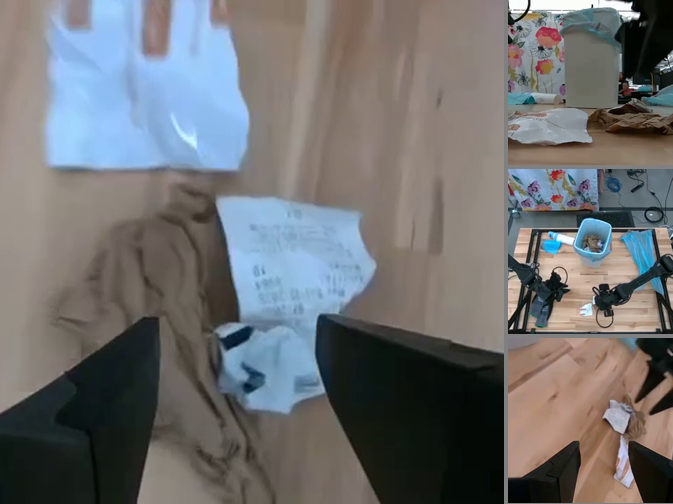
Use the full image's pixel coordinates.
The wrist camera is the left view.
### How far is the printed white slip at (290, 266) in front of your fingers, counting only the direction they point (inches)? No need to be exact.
About 2 inches.

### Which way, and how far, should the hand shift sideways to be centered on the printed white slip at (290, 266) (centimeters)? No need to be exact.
Around 2 centimeters right.

